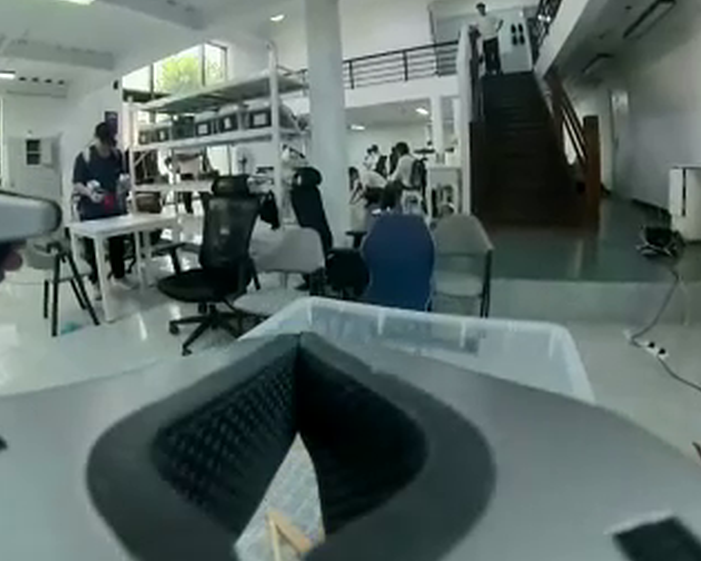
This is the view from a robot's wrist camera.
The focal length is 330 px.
What's the distance from my viewpoint to the container located at x=446, y=328?
Answer:
~0.55m
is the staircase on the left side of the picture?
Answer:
no, it's on the right
How long would a straight line from the container located at x=446, y=328 to the surface at x=437, y=234 be?
Answer:
~1.77m
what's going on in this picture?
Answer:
a gripper's-eye view of a bright indoor workspace with chairs, tables, shelves, a dark staircase and several people in the background, with a clear plastic bin near the front.
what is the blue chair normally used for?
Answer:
sitting on
